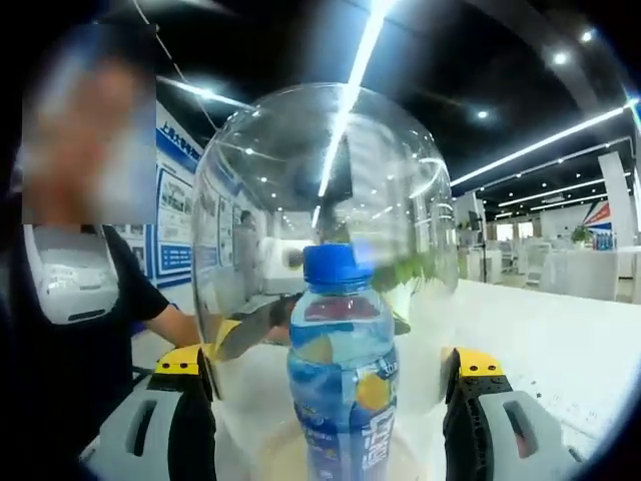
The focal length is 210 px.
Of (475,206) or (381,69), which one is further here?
(475,206)

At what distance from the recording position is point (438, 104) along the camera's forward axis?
1937 mm

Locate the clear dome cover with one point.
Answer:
[321, 230]

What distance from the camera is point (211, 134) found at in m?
2.389

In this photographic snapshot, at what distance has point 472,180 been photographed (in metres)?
3.556

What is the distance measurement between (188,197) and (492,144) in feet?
14.739

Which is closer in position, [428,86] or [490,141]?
[428,86]

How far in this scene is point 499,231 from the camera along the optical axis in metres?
3.736

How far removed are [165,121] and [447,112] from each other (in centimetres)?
335.0

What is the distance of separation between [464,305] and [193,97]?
3.161 meters

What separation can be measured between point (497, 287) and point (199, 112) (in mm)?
3382

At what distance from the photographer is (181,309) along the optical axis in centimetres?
178.8

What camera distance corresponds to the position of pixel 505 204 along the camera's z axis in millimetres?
3746

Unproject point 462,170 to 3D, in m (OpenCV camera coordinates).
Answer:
(2.643, -1.465, 3.323)

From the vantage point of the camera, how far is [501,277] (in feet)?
10.477

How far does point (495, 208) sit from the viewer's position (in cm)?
395.5

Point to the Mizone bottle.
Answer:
(342, 376)

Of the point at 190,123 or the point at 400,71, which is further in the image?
the point at 190,123

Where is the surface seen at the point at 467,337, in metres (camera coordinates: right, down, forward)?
(0.332, 0.216, 0.385)
